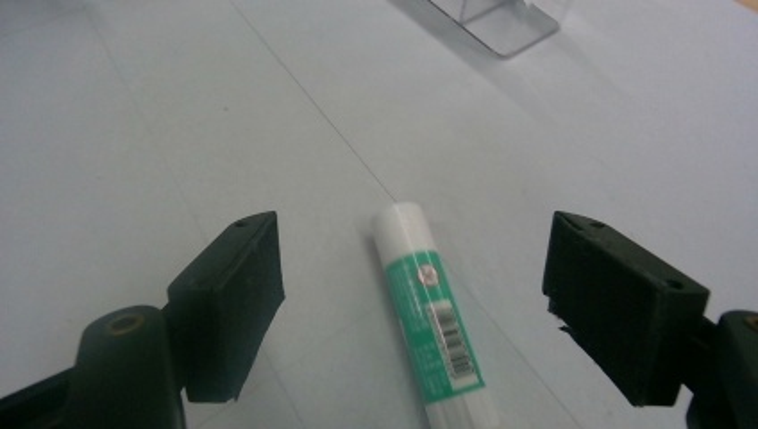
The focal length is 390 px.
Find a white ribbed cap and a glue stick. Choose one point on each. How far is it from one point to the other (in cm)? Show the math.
White ribbed cap: pixel (401, 227), depth ≈ 17.1 cm
Glue stick: pixel (458, 404), depth ≈ 13.9 cm
Difference in the image plane ≈ 6.5 cm
Depth difference = 17.1 − 13.9 = 3.2 cm
Total distance = √(difference in the image plane² + depth difference²) = √(6.5² + 3.2²) = 7.2 cm
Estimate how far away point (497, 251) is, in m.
0.19
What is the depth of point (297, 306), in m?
0.18
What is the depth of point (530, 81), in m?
0.25
